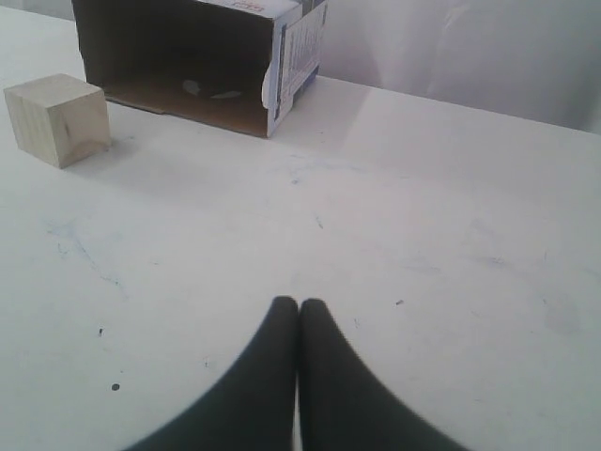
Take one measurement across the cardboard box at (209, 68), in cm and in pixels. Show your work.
True size ≈ 31.5 cm
Endpoints: (85, 68), (317, 68)
Size in pixels = 317 - 85 = 232 px
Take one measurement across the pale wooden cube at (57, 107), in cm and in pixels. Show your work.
True size ≈ 8.8 cm
Endpoints: (49, 77), (72, 163)
Size in pixels = √((72 - 49)² + (163 - 77)²) = 89 px
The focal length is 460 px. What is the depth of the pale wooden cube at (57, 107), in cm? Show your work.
Depth = focal length · true size / size in pixels = 460 · 8.8 / 89 = 45.5 cm
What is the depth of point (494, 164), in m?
0.548
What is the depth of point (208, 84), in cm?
64.9
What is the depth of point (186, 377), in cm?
27.8
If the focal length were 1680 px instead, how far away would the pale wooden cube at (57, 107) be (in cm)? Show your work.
Depth = focal length · true size / size in pixels = 1680 · 8.8 / 89 = 166.1 cm
